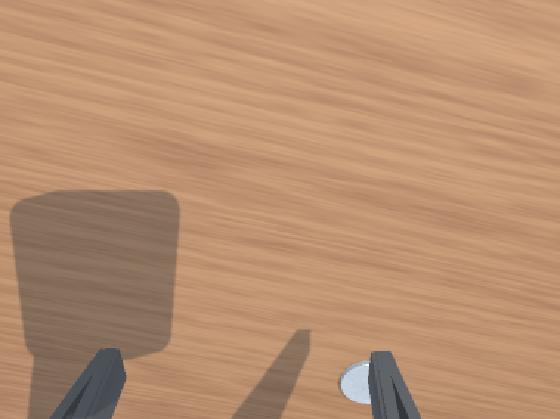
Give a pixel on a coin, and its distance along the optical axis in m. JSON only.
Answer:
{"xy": [356, 382], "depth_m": 0.154}

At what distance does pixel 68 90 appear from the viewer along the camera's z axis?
11.3cm

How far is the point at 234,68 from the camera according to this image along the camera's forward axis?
0.11 m

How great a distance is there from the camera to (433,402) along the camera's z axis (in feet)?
0.53

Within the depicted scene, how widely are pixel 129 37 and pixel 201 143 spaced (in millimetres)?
26

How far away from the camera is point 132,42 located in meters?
0.11

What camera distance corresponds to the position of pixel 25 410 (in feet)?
0.56

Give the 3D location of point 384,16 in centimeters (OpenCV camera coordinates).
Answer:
(2.1, -3.8, 10.3)

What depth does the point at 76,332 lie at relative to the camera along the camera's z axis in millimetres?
150

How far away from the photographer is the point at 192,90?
0.367 ft

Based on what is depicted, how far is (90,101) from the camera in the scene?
0.375 feet

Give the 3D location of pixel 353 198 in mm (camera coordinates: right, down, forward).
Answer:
(18, -3, 124)
